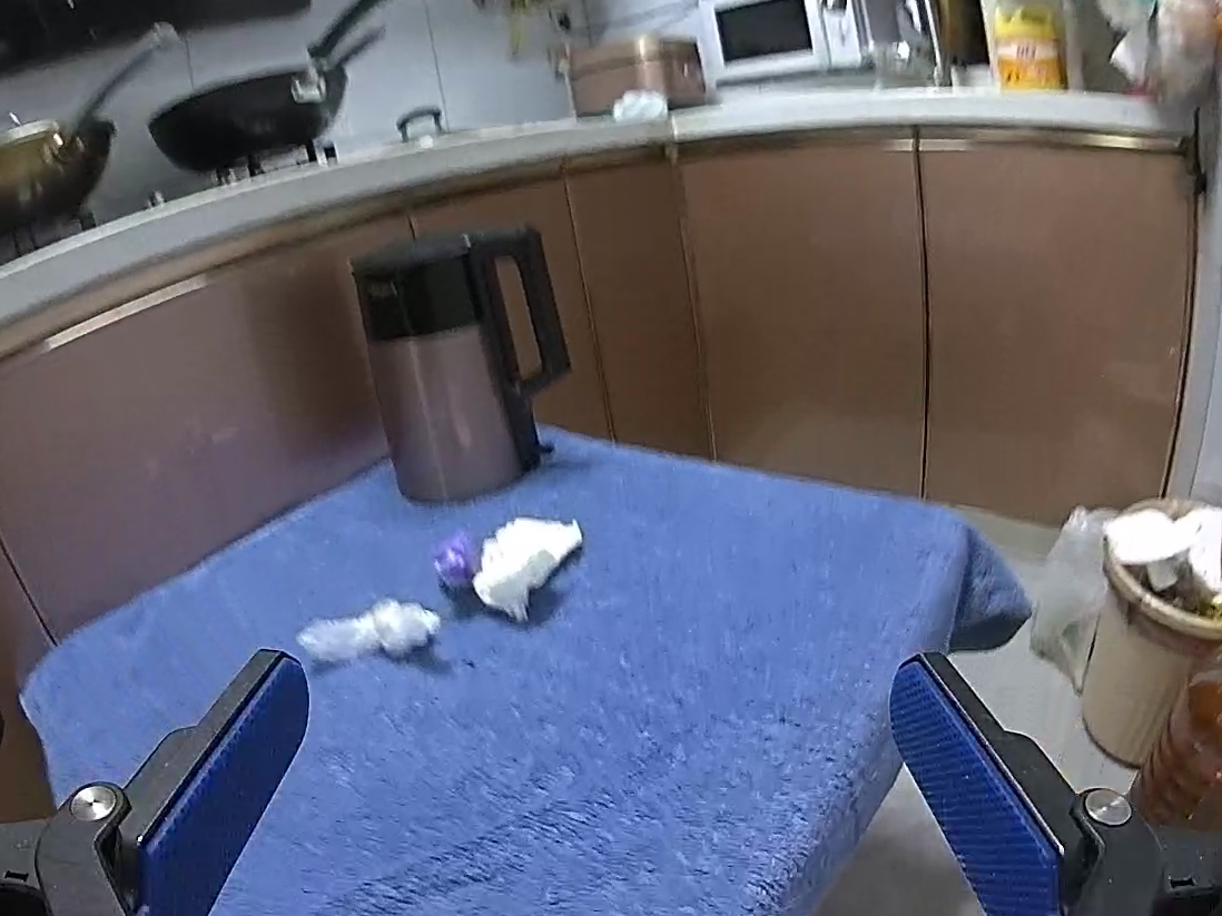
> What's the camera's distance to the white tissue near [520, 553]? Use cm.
46.5 cm.
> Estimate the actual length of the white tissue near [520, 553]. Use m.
0.072 m.
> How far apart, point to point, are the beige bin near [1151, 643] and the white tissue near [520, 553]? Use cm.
69.3 cm.
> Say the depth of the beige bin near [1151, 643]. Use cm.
56.2 cm.
